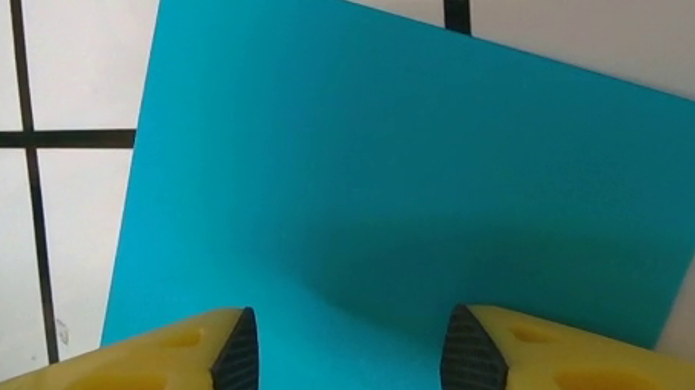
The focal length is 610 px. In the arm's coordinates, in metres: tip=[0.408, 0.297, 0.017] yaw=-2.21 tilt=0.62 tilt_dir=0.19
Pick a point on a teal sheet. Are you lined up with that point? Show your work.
Teal sheet: pixel (351, 169)
Spot straight below the gripper: (376, 321)
Gap right in the picture ≈ -0.003 m
Gap up in the picture ≈ 0.025 m
Picture right, in the arm's axes = (cos(yaw), sin(yaw)) = (cos(-2.21), sin(-2.21)) = (-0.597, -0.803)
Picture up, in the arm's axes = (-sin(yaw), cos(yaw)) = (0.803, -0.597)
Move = gap right × picture right + gap up × picture up = -0.003 × (-0.597, -0.803) + 0.025 × (0.803, -0.597) = (0.022, -0.013) m
New position = tip + move = (0.408, 0.297) + (0.022, -0.013) = (0.430, 0.284) m
Distance to move = √(0.022² + (-0.013)²) = 0.026 m
Lined up (within 0.02 m)? 0.026 ≥ 0.02, so no
